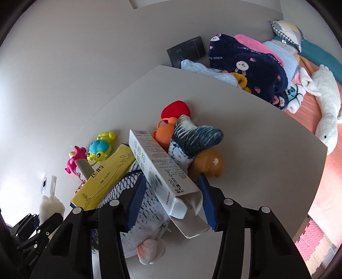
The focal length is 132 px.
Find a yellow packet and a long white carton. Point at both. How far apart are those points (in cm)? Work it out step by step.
Yellow packet: pixel (105, 176), depth ≈ 16.3 cm
Long white carton: pixel (160, 172), depth ≈ 11.0 cm
Offset across the image ≈ 8.6 cm
Depth offset = 16.3 - 11.0 = 5.3 cm
Straight-line distance = √(offset across the image² + depth offset²) = √(8.6² + 5.3²) = 10.1 cm
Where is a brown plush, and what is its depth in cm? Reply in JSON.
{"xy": [208, 160], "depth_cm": 12.6}
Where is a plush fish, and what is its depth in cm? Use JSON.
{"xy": [151, 215], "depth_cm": 11.8}
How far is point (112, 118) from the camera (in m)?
0.29
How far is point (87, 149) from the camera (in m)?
0.27
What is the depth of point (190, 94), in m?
0.25
